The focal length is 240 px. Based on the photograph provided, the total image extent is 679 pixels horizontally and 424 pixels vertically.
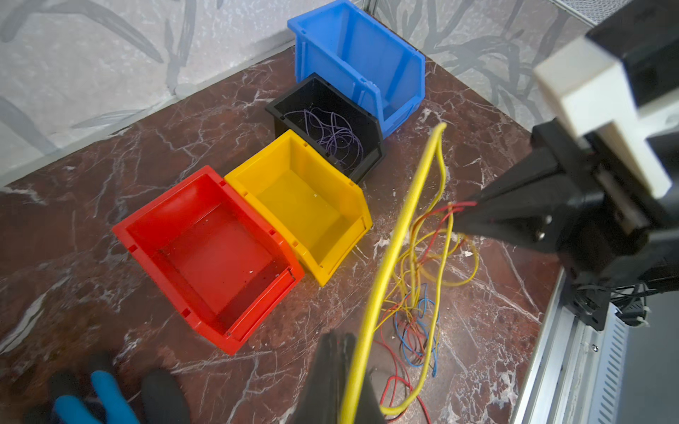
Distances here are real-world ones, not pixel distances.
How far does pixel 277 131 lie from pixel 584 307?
574 millimetres

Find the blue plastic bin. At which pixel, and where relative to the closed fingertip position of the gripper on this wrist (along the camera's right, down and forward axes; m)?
(364,62), offset (0.058, -0.357, 0.431)

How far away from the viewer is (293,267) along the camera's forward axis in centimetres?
30.5

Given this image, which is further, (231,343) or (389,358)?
(389,358)

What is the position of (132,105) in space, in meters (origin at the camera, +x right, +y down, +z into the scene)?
(-0.365, -0.175, 0.420)

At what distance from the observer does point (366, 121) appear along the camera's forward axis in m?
0.408

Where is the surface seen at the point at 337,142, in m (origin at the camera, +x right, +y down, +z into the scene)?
(-0.001, -0.123, 0.461)

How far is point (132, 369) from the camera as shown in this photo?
272 millimetres

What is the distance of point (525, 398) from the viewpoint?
1.098 ft

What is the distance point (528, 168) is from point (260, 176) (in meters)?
0.315

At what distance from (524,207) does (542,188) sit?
0.049ft

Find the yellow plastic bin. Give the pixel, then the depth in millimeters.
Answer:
(297,206), 392 millimeters

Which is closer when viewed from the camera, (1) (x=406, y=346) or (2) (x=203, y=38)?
(1) (x=406, y=346)

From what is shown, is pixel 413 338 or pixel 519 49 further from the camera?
pixel 519 49

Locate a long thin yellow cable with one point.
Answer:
(401,227)

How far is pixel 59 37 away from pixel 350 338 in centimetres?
50.1

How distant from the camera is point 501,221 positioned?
190 mm

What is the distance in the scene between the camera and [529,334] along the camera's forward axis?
375 millimetres

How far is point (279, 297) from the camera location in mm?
300

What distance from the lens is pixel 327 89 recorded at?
0.416m

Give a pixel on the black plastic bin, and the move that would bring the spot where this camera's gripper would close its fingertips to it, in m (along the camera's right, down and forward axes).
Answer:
(297, 96), offset (-0.070, -0.233, 0.314)
